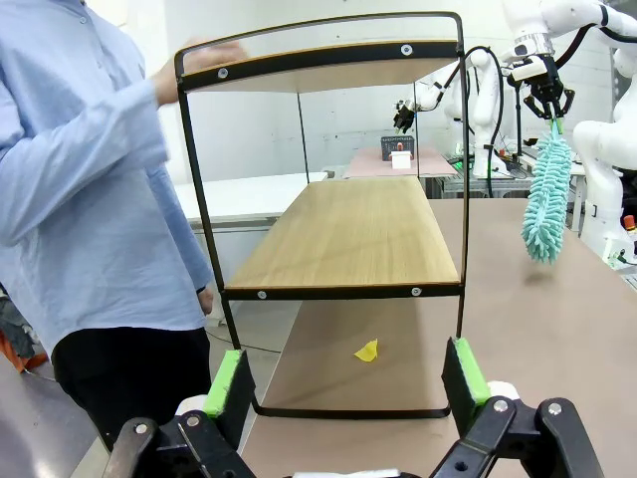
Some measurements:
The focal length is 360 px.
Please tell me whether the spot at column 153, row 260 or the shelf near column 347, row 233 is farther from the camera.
That's the spot at column 153, row 260.
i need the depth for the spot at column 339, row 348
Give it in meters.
Roughly 0.462m from the viewpoint.
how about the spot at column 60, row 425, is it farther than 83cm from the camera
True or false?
true
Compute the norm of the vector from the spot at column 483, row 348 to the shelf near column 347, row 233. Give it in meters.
0.232m
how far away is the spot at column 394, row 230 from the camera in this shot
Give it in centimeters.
About 38.6cm from the camera.
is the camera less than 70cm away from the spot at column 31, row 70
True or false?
true
